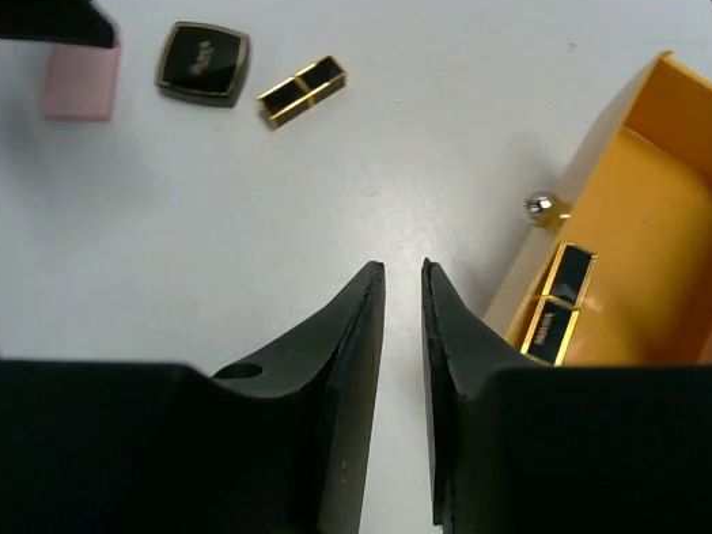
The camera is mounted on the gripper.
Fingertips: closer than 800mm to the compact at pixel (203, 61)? yes
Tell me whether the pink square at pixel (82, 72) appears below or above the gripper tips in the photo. above
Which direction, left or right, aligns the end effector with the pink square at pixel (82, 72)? left
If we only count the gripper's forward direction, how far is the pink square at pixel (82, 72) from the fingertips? roughly 27.9cm
